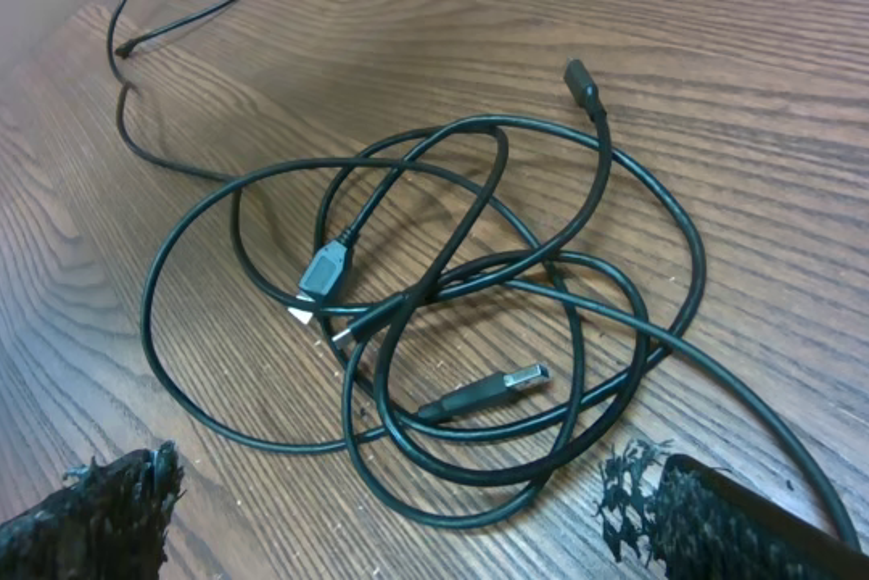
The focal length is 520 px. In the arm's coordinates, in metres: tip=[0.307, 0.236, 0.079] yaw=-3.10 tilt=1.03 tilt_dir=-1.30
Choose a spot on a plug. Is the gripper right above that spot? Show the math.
Plug: at (498, 389)
Where the gripper would land: (518, 537)
Offset right in the picture ≈ -0.002 m
Offset up in the picture ≈ 0.047 m
Picture right, in the arm's axes = (cos(yaw), sin(yaw)) = (cos(-3.10), sin(-3.10)) = (-0.999, -0.042)
Picture up, in the arm's axes = (-sin(yaw), cos(yaw)) = (0.042, -0.999)
Move = offset right * picture right + offset up * picture up = -0.002 * (-0.999, -0.042) + 0.047 * (0.042, -0.999) = (0.004, -0.047) m
Goal = tip + move = (0.307, 0.236) + (0.004, -0.047) = (0.311, 0.189) m
Distance to move = sqrt(0.004^2 + (-0.047)^2) = 0.047 m
Lined up (within 0.02 m)? 0.047 >= 0.02, so no
